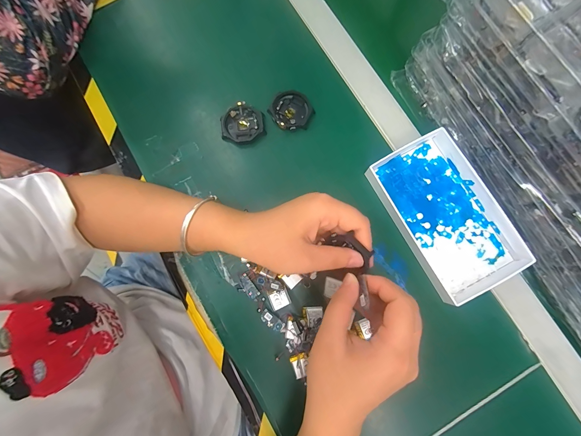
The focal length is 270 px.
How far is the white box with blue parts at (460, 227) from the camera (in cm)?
30.6
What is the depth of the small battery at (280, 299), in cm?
29.6
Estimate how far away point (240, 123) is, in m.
0.326
